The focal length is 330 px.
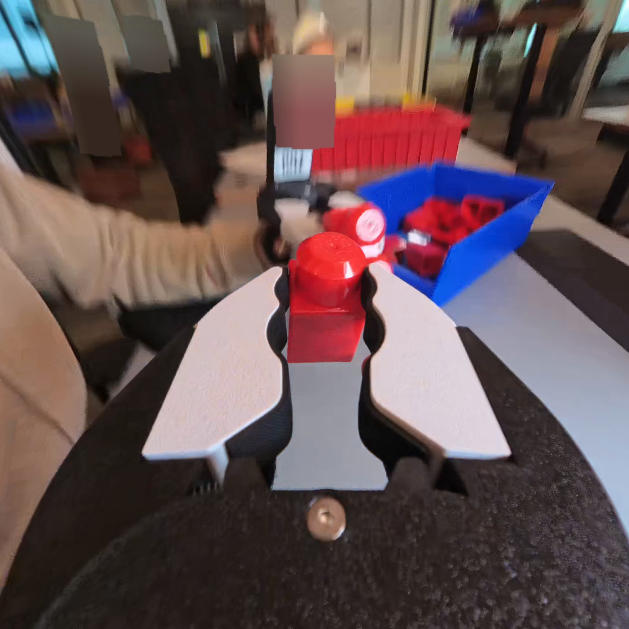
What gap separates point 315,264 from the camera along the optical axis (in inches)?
4.57

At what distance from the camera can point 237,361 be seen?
3.33 inches

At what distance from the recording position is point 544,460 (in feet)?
0.20

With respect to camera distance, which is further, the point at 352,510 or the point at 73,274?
the point at 73,274

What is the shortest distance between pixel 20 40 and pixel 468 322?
21.447 ft

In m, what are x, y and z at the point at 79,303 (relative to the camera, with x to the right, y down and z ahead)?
(-0.289, -0.016, 0.413)

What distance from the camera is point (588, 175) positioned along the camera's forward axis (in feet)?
9.14

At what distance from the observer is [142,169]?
12.417 ft

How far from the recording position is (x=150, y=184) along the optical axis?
349.9cm

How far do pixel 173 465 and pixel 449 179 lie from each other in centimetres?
65.7

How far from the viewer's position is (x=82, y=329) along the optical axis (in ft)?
4.91

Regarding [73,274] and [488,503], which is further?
[73,274]

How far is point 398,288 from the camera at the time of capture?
109 mm

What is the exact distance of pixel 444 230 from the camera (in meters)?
0.53

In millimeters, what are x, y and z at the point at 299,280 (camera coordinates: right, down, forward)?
(-6, -13, 124)

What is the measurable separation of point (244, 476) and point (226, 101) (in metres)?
1.57

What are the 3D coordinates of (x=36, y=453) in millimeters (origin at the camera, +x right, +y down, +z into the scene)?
(-221, 109, 278)

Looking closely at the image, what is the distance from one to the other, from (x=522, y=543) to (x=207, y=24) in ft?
18.88

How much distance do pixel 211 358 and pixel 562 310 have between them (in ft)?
1.51

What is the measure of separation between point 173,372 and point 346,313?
0.215 feet
